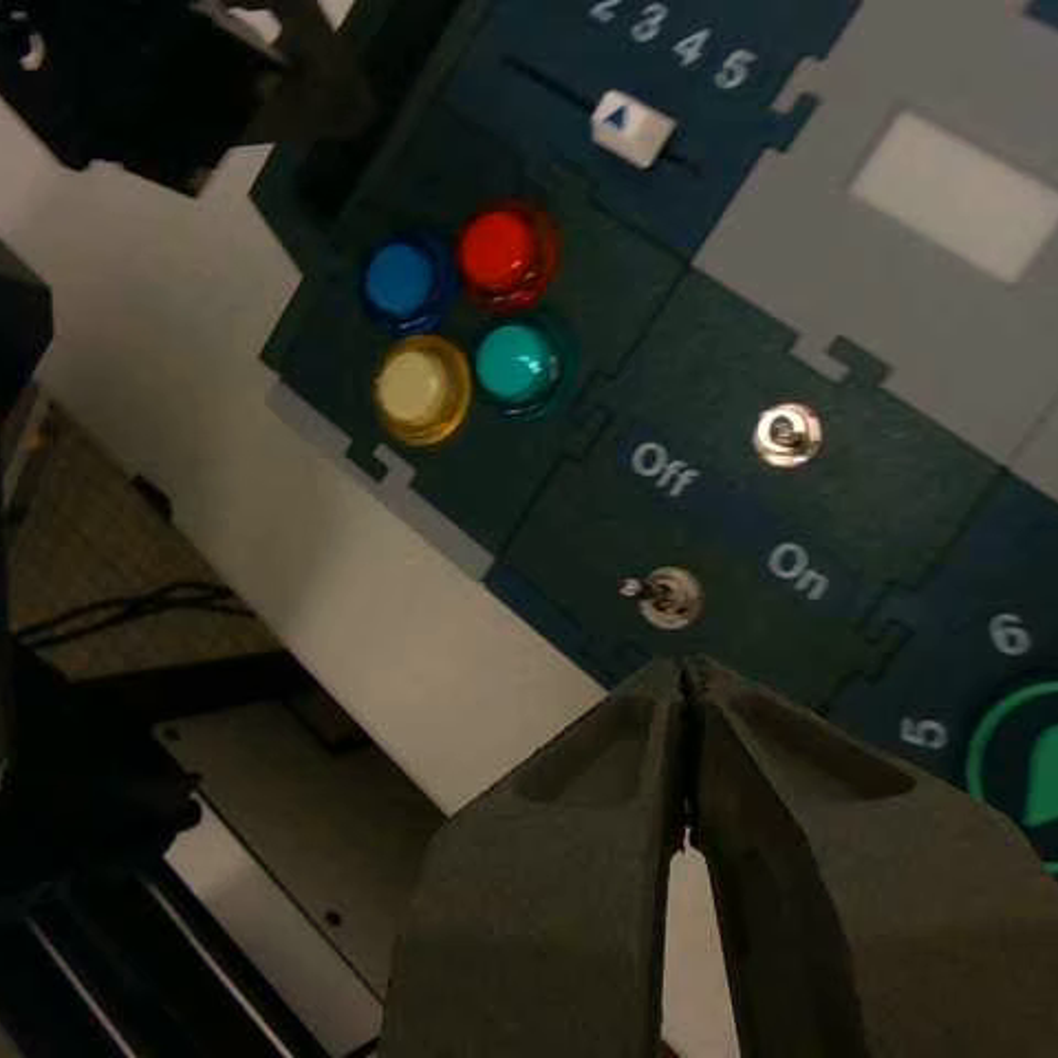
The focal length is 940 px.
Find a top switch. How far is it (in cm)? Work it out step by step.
Position in the image: (631, 131)
Endpoints: (596, 111), (662, 146)
Size in the image = √((662 - 596)² + (146 - 111)²) = 75 px
Real size ≈ 2.0 cm
Depth = focal length · real size / size in the image = 940 · 2.0 / 75 = 25.1 cm
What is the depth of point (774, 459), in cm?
24.9
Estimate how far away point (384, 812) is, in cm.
60.0
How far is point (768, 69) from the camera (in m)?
0.25
